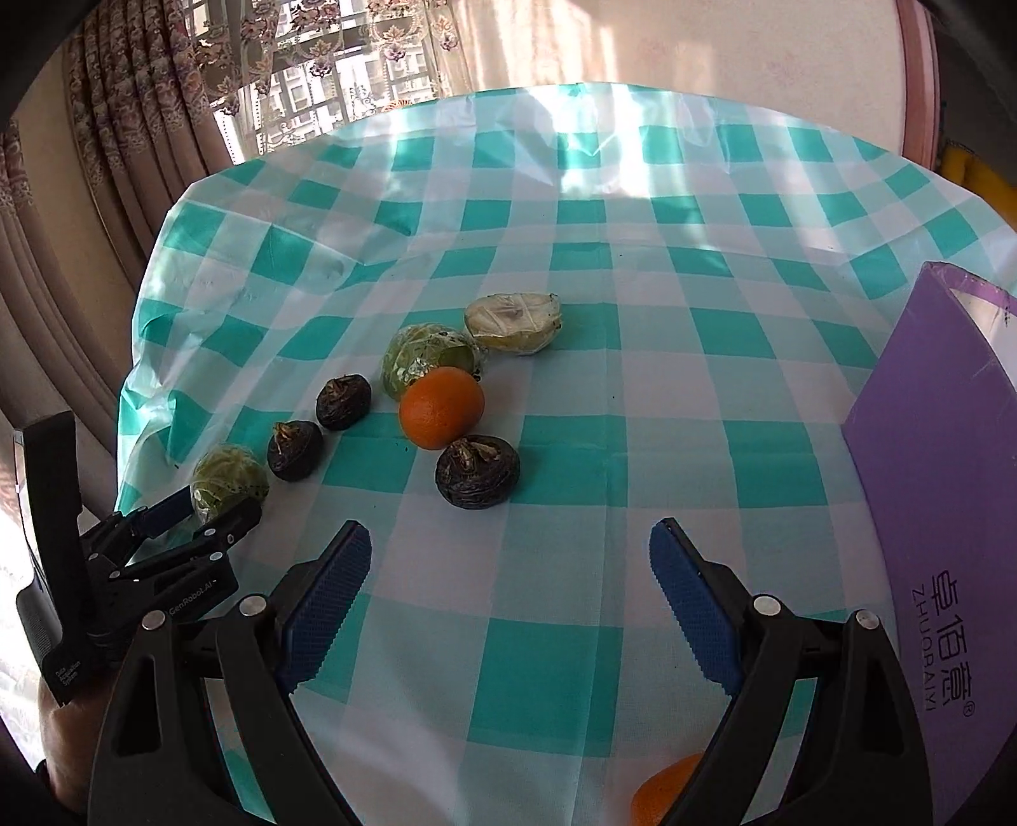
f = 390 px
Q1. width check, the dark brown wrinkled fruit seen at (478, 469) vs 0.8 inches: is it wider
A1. yes

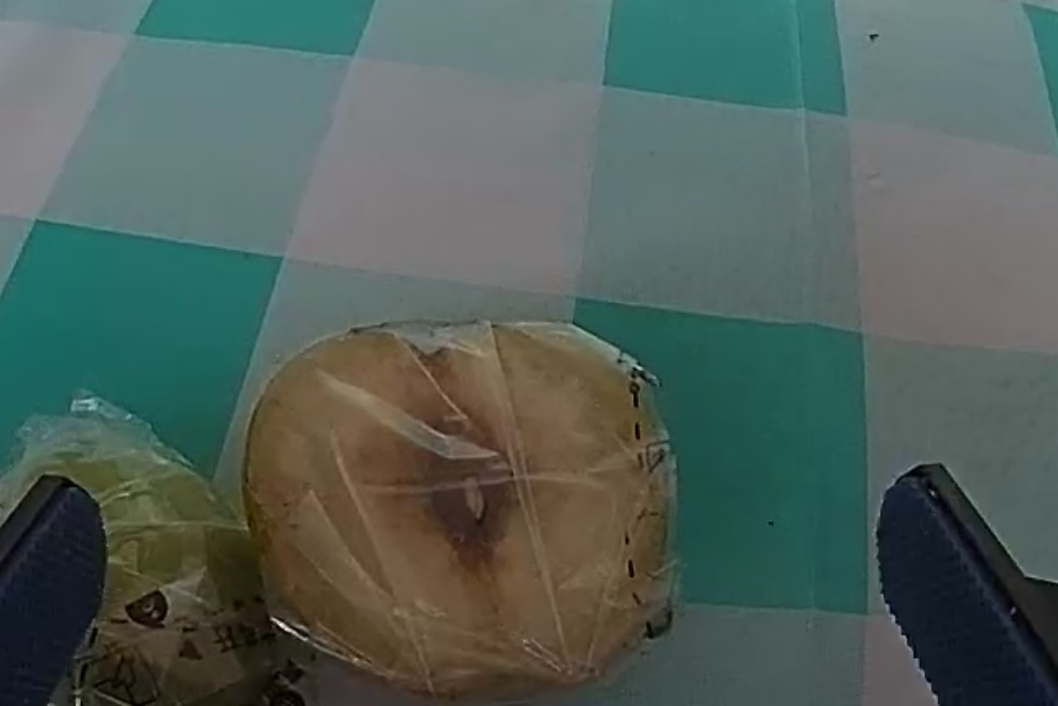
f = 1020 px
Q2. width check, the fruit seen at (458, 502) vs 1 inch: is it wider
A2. yes

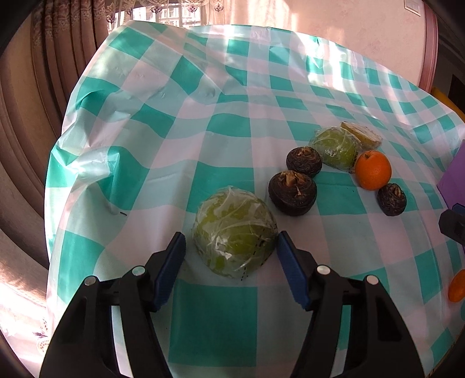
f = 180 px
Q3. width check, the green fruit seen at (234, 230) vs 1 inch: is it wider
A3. yes

